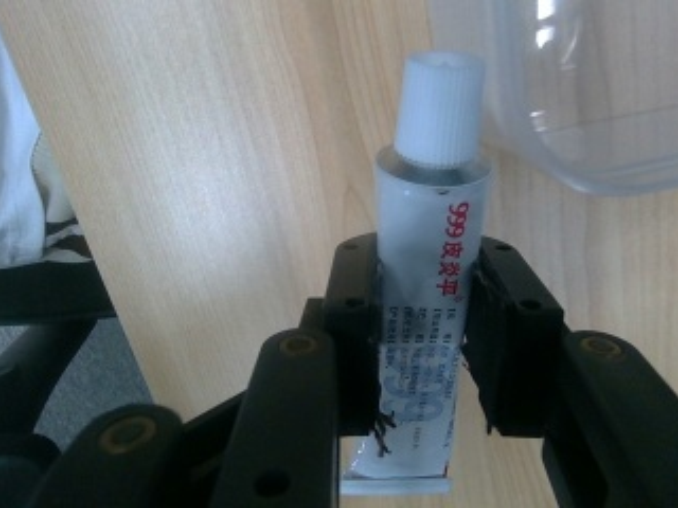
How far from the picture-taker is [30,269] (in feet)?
1.258

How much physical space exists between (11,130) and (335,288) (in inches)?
10.22

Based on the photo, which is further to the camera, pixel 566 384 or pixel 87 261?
pixel 87 261

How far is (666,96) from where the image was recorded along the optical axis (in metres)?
0.204

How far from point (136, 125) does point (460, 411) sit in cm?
22.1

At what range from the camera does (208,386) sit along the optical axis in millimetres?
252

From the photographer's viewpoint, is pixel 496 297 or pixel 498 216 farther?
pixel 498 216

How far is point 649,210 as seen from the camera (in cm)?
22.1

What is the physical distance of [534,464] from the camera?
26.9 centimetres

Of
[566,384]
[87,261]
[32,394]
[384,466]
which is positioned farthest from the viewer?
[32,394]

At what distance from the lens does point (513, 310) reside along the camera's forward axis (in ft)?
0.243

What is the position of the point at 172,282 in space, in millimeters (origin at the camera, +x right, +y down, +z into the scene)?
(-81, 14, 234)

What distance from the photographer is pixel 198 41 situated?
0.657 feet

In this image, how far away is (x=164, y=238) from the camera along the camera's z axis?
0.745 ft

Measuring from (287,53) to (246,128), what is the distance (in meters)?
0.037

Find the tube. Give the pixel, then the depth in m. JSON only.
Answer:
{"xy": [431, 238], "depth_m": 0.085}

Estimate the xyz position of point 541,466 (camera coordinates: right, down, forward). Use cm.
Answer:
(12.3, 12.9, 26.9)

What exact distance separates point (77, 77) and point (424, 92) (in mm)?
187
